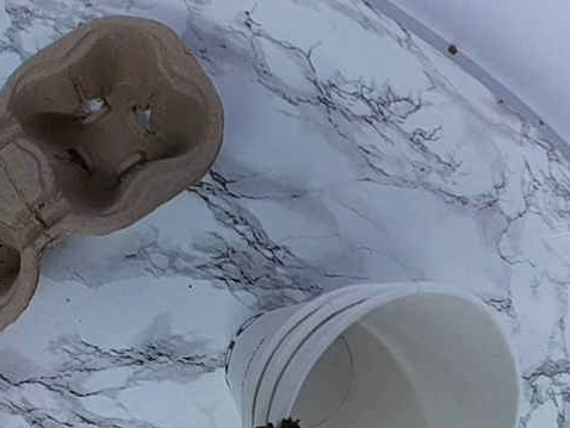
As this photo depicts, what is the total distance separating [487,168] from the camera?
0.32m

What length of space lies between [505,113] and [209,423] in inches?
13.74

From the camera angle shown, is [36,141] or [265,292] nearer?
[36,141]

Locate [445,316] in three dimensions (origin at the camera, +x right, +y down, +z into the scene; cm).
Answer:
(5.1, 3.2, 12.2)

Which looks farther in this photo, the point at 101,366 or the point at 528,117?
the point at 528,117

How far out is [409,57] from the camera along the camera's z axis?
308 millimetres

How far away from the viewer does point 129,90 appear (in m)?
0.22

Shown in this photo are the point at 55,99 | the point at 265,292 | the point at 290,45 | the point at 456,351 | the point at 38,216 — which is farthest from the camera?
the point at 290,45

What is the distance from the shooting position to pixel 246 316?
0.764ft

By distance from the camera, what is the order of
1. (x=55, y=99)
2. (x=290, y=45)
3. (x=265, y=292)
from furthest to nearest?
(x=290, y=45) → (x=265, y=292) → (x=55, y=99)

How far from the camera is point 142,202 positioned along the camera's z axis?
7.06 inches

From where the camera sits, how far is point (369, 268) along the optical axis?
263 millimetres

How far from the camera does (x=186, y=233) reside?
230 mm

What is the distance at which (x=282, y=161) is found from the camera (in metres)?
0.26

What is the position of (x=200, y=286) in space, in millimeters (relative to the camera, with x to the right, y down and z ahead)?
(-48, 41, 228)

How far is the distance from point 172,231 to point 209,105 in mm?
76

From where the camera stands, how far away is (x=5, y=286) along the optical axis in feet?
0.53

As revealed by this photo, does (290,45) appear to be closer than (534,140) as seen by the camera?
Yes

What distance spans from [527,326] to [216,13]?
35.1cm

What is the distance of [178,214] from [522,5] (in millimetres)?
316

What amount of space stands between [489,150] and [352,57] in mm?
142

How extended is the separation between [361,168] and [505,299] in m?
0.17

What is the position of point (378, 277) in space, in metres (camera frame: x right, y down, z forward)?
(0.062, 0.041, 0.265)
